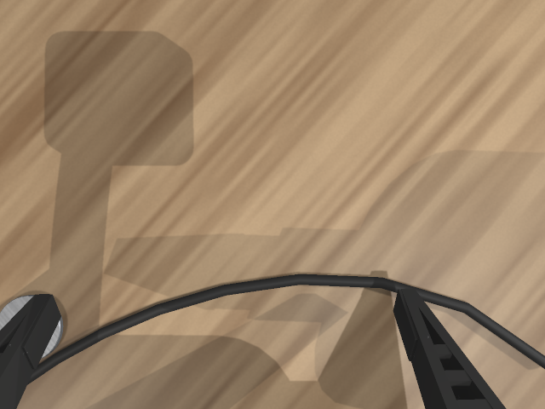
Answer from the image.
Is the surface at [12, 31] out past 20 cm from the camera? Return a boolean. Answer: False
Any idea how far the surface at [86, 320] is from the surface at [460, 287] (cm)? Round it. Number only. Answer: 11
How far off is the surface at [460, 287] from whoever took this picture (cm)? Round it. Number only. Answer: 13
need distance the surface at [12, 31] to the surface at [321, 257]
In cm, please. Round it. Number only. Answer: 12
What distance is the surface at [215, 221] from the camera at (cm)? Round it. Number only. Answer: 13
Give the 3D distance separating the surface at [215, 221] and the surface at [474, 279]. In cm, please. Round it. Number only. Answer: 8
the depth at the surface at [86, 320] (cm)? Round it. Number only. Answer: 13
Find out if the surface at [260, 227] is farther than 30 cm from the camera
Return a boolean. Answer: False
